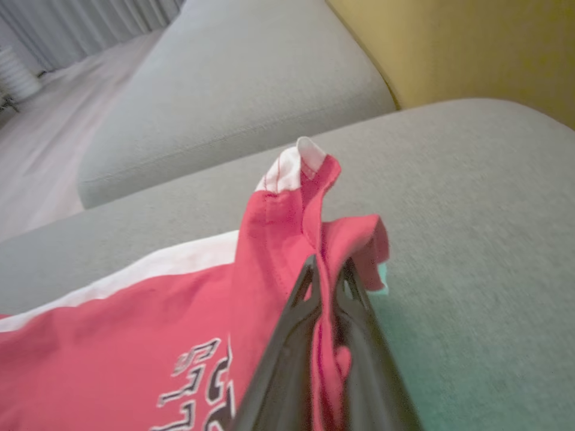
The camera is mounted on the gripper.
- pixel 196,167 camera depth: 49.3 cm
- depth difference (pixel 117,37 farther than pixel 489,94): 275.5 cm
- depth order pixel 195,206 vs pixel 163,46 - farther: Pixel 163,46
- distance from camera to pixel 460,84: 38.6 cm
